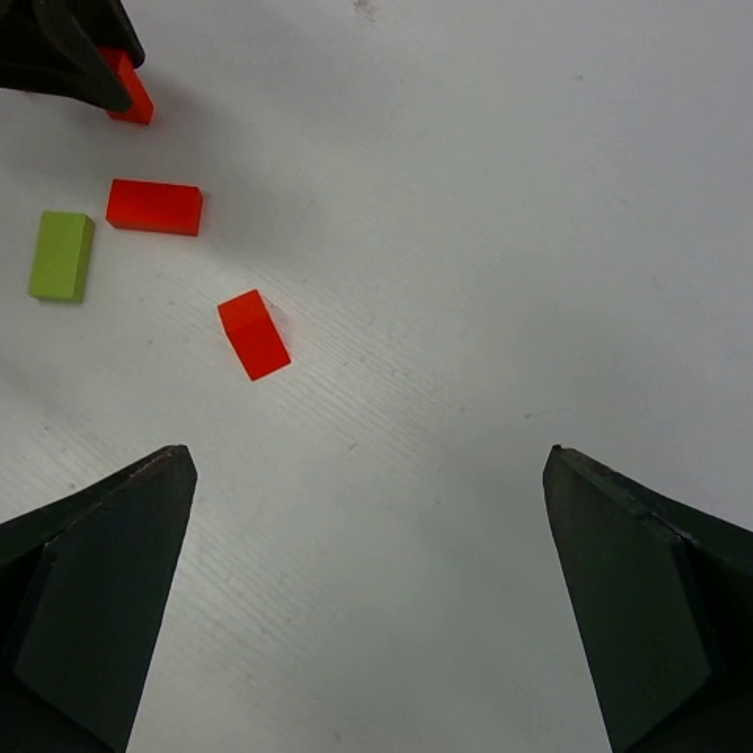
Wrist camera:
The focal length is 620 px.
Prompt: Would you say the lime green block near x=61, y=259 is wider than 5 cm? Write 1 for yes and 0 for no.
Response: 0

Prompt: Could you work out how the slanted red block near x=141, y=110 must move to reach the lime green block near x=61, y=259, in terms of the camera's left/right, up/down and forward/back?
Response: left by 3.9 cm; down by 8.9 cm; back by 1.5 cm

